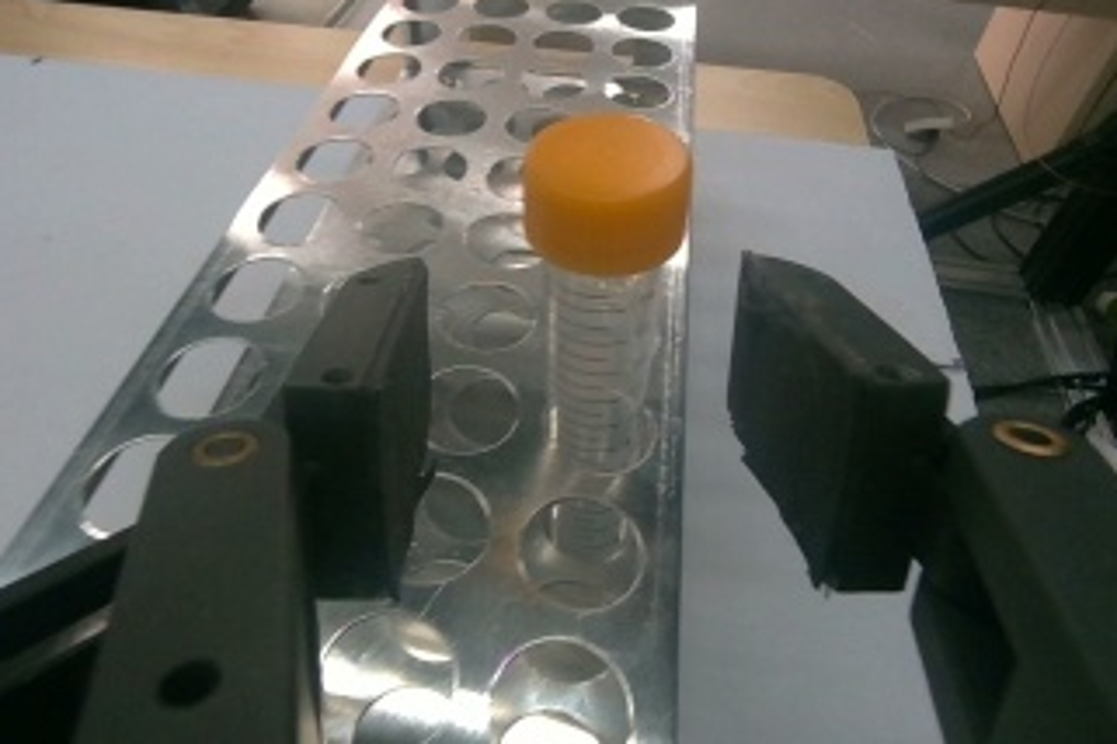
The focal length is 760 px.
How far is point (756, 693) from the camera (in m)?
0.172
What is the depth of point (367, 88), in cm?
20.9
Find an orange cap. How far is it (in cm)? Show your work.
Location: (607, 161)
Edges: (527, 192), (690, 192)
Span in pixels = 690 - 527 = 163 px
Actual span ≈ 2.0 cm
Distance = focal length * actual span / span in pixels = 760 * 2.0 / 163 = 9.3 cm
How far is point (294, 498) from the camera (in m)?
0.067
